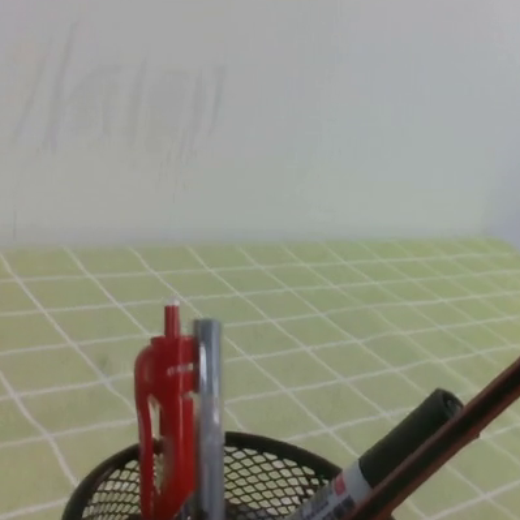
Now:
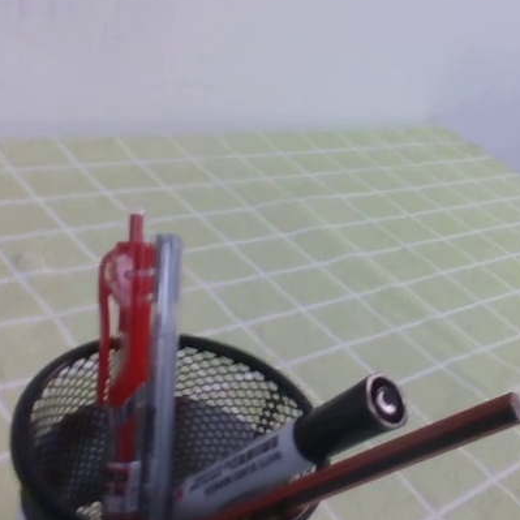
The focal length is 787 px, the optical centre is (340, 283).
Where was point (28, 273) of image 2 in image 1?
[114, 376]
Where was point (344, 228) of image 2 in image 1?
[415, 334]
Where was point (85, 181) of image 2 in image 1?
[161, 288]
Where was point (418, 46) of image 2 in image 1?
[474, 161]
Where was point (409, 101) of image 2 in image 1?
[464, 213]
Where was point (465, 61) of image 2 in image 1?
[518, 176]
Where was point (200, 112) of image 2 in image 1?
[266, 223]
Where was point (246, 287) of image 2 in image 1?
[327, 392]
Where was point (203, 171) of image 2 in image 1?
[273, 278]
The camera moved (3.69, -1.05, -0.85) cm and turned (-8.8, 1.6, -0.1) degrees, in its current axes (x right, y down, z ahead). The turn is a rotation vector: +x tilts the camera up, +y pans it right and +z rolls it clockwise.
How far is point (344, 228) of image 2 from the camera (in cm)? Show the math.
Match in image 1: (415, 334)
Lens distortion: small
Without the rotation = (415, 334) rotated by (8.8, -1.6, 0.1) degrees = (393, 213)
Shift in x = 393 - 344 = 49 px
Pixels from centre = 393 - 340 = 53 px
Depth = (focal length * move right - pixels from centre * move ahead) / shift = (787 * 3.69 - 53 * (-0.85)) / 49 = (2904.03 - (-45.05)) / 49 = 2949.08 / 49 = 60.2 cm
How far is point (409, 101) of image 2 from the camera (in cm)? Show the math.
Match in image 1: (464, 213)
Lens distortion: small
Without the rotation = (464, 213) rotated by (8.8, -1.6, 0.1) degrees = (445, 89)
Shift in x = 445 - 409 = 36 px
Pixels from centre = 445 - 340 = 105 px
Depth = (focal length * move right - pixels from centre * move ahead) / shift = (787 * 3.69 - 105 * (-0.85)) / 36 = (2904.03 - (-89.25)) / 36 = 2993.28 / 36 = 83.1 cm
